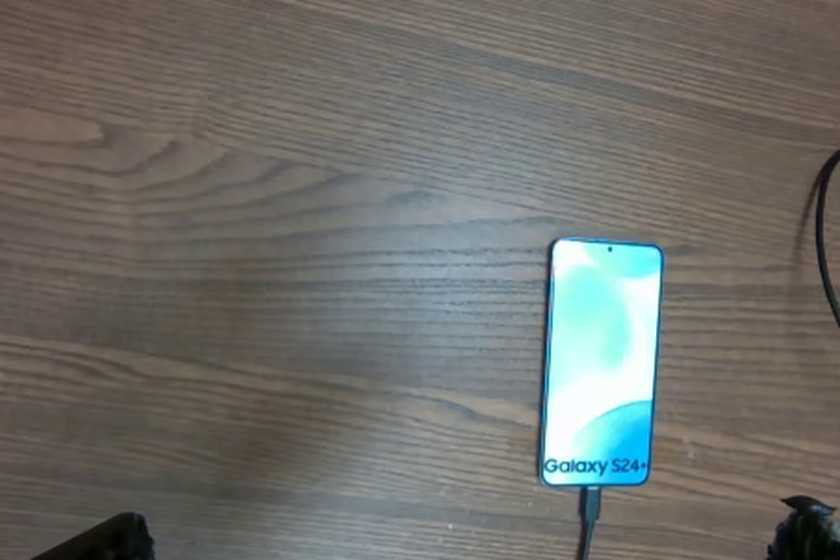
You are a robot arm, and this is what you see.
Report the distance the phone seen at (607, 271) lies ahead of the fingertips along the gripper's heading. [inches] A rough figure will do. 11 inches
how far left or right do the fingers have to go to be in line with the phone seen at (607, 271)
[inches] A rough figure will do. 4 inches to the right
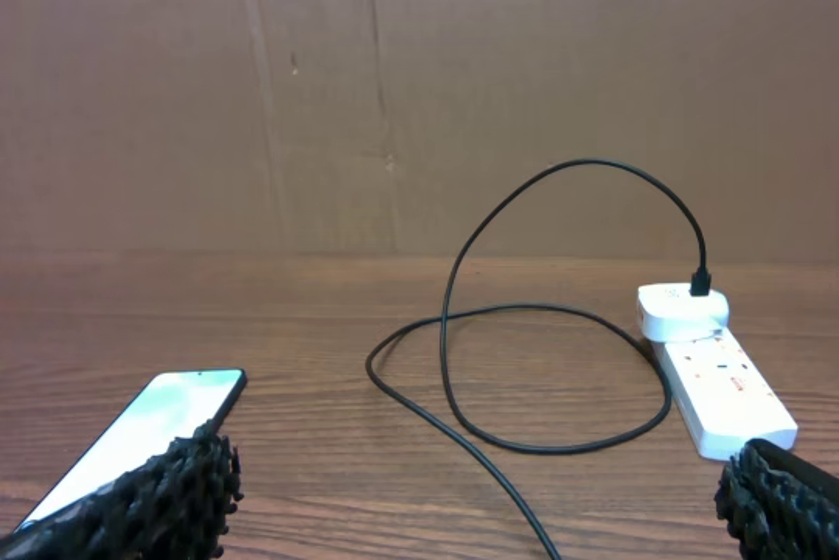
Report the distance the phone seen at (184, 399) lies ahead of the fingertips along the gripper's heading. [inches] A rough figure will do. 9 inches
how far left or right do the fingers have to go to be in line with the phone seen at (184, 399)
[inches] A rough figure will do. 9 inches to the left
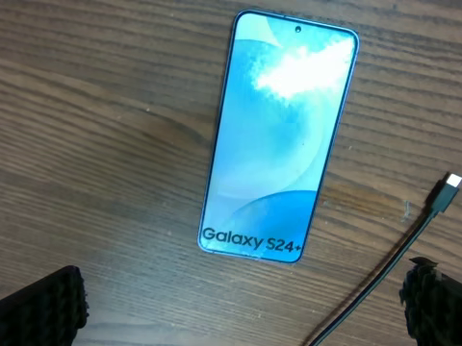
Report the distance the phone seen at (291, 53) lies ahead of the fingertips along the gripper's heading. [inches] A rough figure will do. 5 inches
